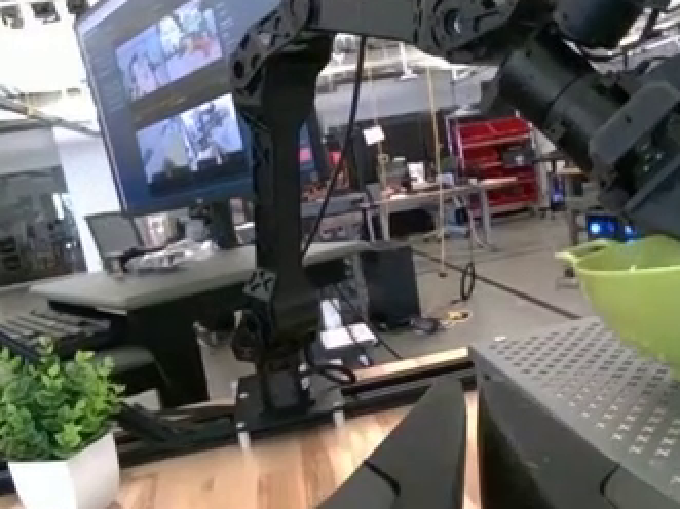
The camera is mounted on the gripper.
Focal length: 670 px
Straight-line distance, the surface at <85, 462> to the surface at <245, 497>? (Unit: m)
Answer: 0.148 m
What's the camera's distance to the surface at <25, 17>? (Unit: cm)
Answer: 451.8 cm
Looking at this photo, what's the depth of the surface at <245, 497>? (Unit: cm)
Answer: 61.3 cm
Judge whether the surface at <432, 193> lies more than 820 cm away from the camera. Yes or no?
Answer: no
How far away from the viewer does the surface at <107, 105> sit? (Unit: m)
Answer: 1.382 m
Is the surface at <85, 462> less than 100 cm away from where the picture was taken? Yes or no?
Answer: yes
